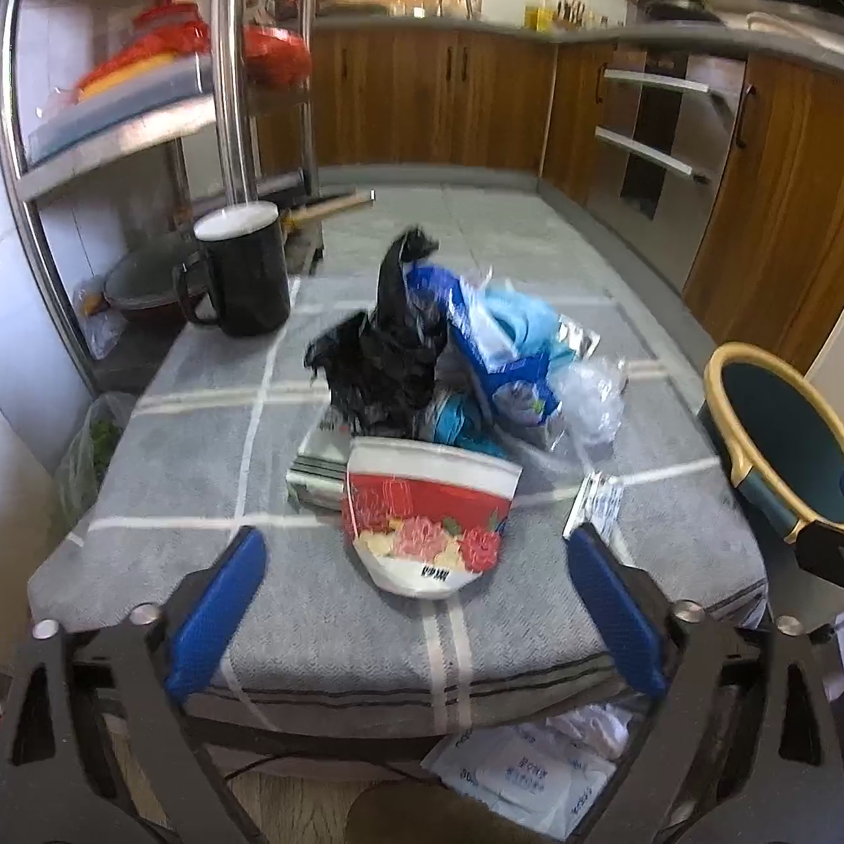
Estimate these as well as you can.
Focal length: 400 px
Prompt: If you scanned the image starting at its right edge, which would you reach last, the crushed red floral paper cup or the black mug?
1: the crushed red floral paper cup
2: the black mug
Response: 2

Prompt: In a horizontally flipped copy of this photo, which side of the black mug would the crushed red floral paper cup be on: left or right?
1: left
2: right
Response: 1

